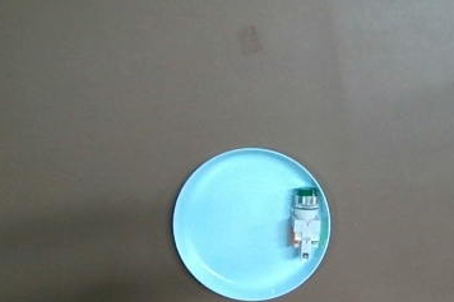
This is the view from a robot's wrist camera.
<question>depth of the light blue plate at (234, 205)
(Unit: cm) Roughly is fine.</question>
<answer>Looking through the camera, the light blue plate at (234, 205) is about 59cm away.</answer>
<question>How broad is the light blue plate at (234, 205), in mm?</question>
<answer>The light blue plate at (234, 205) measures 183mm across.</answer>
